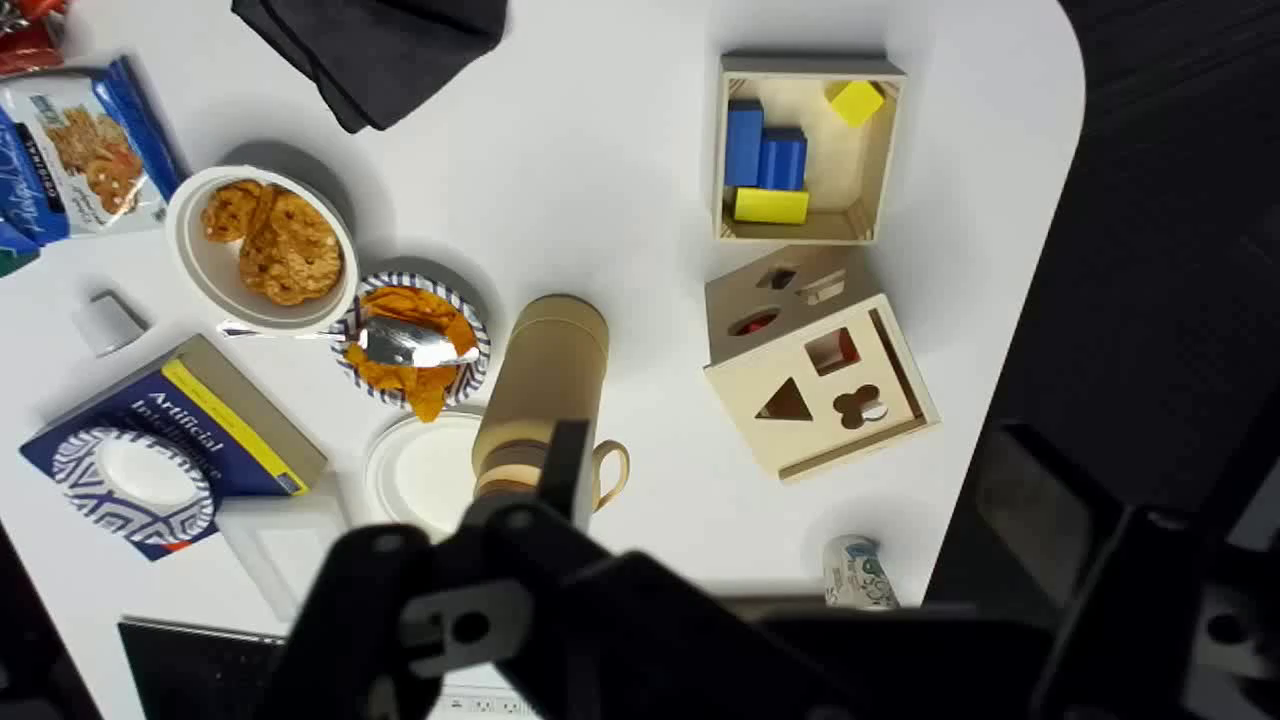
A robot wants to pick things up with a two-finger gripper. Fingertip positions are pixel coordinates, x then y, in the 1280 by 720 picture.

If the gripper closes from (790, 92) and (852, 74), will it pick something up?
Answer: No

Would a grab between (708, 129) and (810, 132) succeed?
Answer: Yes

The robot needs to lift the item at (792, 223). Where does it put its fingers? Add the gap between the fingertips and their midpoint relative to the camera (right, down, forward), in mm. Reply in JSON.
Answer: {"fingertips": [[703, 146], [813, 147]], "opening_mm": 90, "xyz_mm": [94, -178, 606]}

